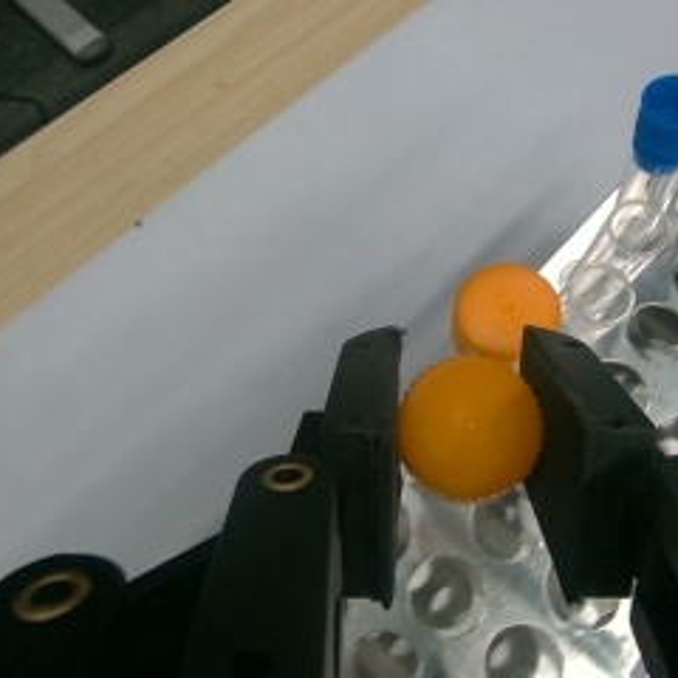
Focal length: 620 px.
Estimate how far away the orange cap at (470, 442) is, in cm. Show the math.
Real size ~ 2.1 cm
Opposite edges: (470, 357), (470, 501)
Size in the image = 501 - 357 = 144 px
Distance = focal length * real size / size in the image = 620 * 2.1 / 144 = 9.0 cm
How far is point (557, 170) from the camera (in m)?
0.284
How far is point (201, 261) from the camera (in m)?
0.266
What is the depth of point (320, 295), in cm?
26.0
